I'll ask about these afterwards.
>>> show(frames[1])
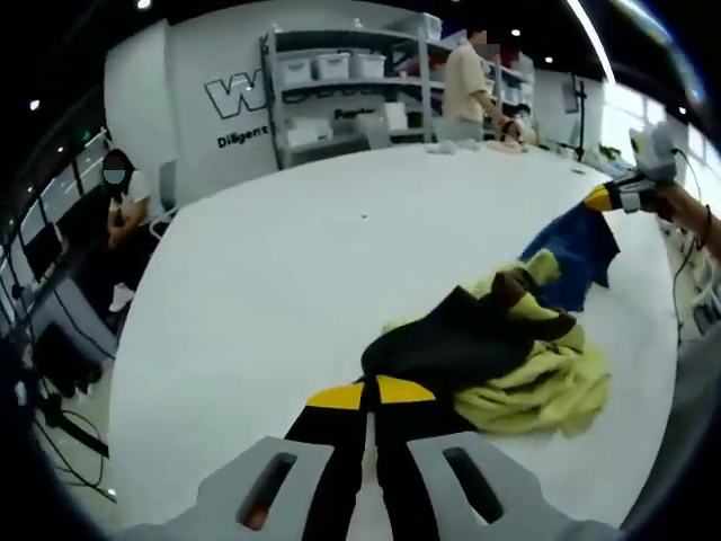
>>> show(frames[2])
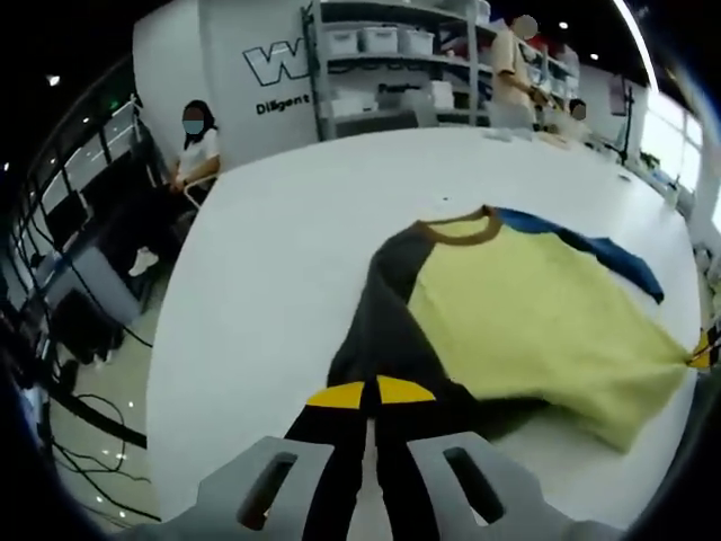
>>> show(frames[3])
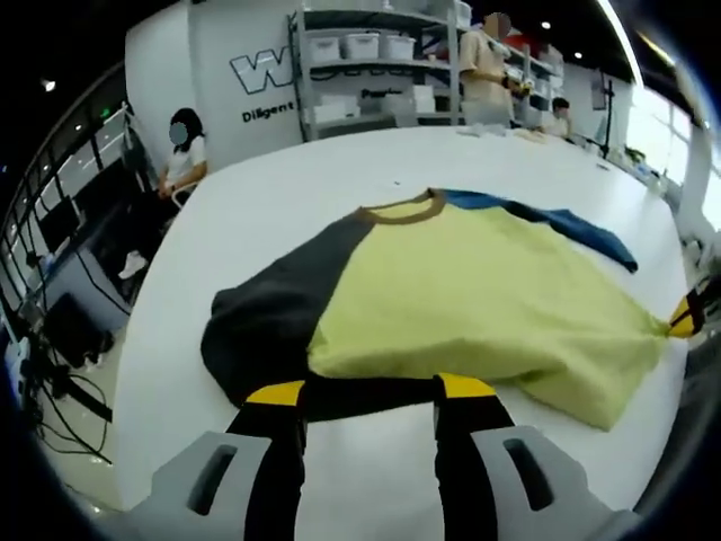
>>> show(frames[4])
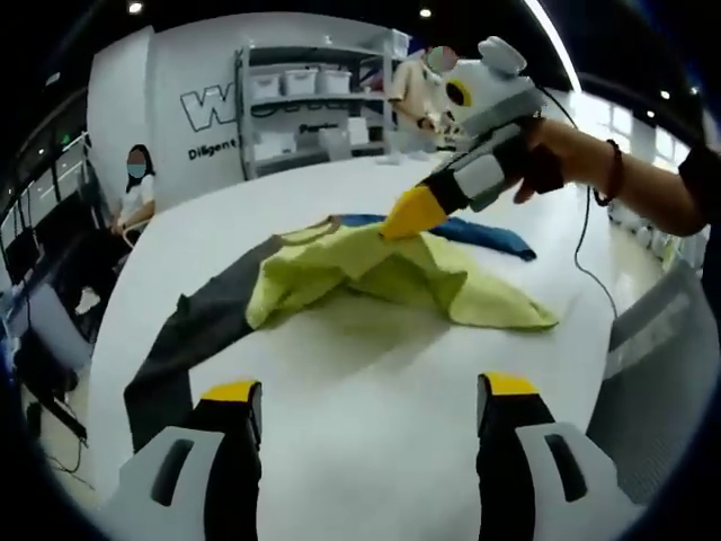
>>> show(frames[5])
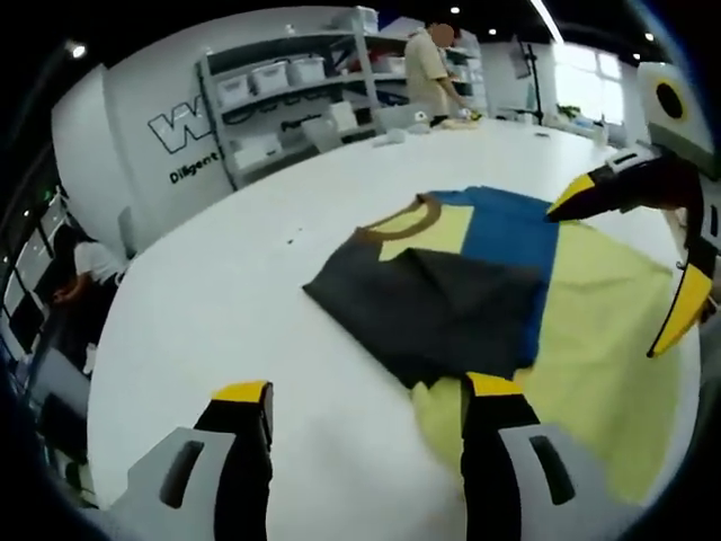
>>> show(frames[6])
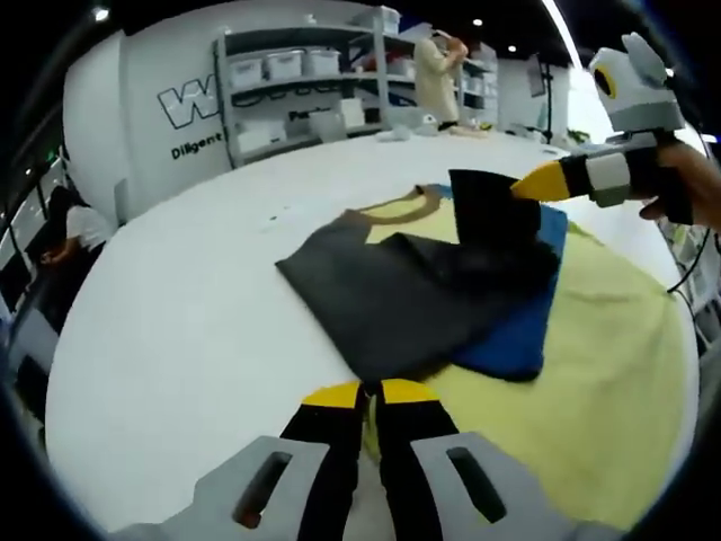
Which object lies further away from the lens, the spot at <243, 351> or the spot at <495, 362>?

The more distant is the spot at <243, 351>.

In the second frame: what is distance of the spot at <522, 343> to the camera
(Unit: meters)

Roughly 0.17 m from the viewpoint.

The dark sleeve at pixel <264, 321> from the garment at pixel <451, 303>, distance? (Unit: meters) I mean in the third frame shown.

Just about 0.16 m.

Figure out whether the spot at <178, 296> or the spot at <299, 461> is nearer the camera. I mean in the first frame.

That's the spot at <299, 461>.

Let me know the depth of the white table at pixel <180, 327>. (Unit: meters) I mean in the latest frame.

0.16 m, roughly.

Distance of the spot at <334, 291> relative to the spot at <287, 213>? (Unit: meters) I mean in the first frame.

It's about 0.28 m.

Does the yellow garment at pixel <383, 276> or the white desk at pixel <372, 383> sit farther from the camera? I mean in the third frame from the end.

The yellow garment is the more distant one.

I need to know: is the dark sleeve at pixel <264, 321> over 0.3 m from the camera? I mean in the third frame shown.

no

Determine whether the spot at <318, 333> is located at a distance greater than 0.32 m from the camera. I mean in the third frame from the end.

no

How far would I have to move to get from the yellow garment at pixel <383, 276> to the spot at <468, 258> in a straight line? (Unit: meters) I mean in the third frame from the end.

Around 0.16 m, point to point.

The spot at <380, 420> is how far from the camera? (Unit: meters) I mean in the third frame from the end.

I'd say 0.17 m.

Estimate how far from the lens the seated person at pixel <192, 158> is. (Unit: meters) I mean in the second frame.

Depth: 1.21 m.

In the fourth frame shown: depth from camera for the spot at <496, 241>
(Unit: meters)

That's 0.38 m.

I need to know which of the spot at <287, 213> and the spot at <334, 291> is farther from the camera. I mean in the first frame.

The more distant is the spot at <287, 213>.

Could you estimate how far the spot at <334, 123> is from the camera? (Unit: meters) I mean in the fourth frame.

It's 2.57 m away.

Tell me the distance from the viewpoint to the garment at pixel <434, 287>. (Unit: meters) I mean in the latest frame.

That's 0.17 m.

